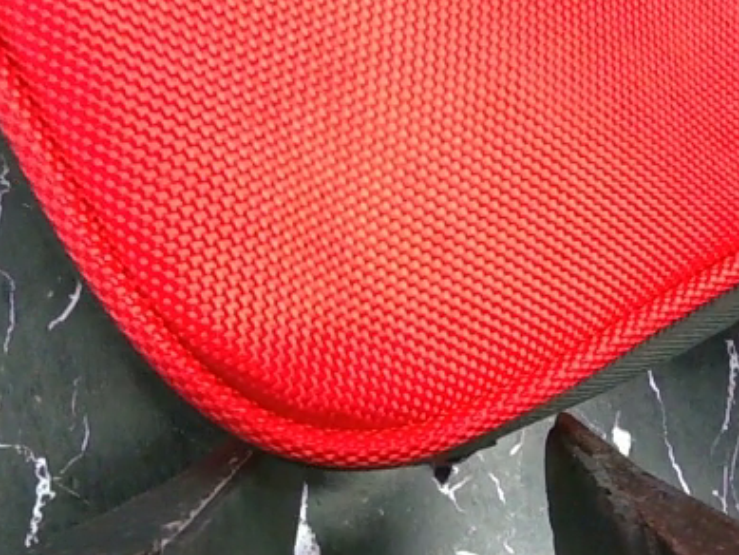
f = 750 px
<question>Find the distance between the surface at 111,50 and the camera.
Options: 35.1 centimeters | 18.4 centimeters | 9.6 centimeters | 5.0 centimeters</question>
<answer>9.6 centimeters</answer>
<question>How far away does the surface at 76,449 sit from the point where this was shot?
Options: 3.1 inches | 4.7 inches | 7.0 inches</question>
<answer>7.0 inches</answer>
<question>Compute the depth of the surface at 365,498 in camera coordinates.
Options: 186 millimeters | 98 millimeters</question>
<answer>186 millimeters</answer>
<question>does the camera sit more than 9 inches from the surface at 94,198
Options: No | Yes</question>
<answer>No</answer>
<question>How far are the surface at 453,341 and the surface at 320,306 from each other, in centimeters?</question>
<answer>1.8 centimeters.</answer>
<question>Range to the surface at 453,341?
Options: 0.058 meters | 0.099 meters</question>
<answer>0.099 meters</answer>
